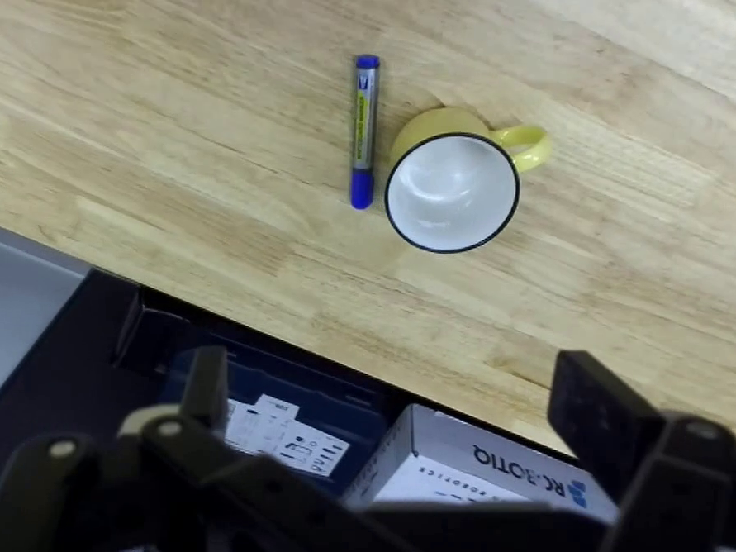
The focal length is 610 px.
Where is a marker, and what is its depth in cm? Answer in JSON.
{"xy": [363, 124], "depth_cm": 49.2}
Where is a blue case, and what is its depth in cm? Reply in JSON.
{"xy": [358, 430], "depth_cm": 113.1}
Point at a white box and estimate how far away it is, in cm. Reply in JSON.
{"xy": [491, 463], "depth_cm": 103.3}
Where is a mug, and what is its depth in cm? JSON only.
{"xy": [452, 194], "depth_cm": 49.0}
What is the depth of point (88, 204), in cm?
58.6
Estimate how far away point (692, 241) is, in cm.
53.1
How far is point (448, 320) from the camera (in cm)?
60.9
